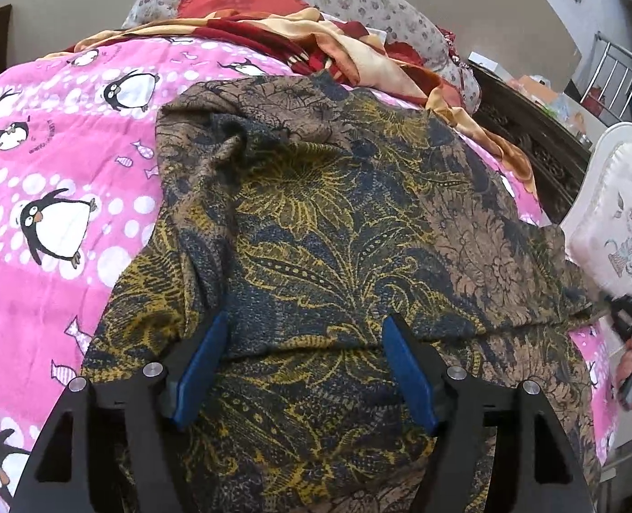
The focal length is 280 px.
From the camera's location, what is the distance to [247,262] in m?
0.136

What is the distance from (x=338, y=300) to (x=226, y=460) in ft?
0.299

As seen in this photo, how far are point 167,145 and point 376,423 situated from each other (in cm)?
18.7

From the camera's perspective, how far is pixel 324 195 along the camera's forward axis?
7.20 inches

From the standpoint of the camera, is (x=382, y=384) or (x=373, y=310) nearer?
(x=382, y=384)

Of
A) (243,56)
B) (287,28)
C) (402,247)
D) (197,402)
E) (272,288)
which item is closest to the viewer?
(197,402)

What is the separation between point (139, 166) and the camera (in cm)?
15.0

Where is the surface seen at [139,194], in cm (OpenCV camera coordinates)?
(-10.4, -3.6, 13.9)

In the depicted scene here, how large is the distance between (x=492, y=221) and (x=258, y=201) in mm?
224

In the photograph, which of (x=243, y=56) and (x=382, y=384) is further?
(x=243, y=56)

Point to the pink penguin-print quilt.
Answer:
[36, 208]

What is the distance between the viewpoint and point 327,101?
0.214 meters

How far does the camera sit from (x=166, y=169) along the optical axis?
0.439 feet

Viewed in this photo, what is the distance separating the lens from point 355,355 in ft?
0.406

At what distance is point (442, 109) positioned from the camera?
1.178ft

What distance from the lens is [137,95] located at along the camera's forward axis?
0.166 m

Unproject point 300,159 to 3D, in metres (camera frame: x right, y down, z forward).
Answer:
(-0.010, -0.066, 0.182)

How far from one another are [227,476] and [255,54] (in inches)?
14.06
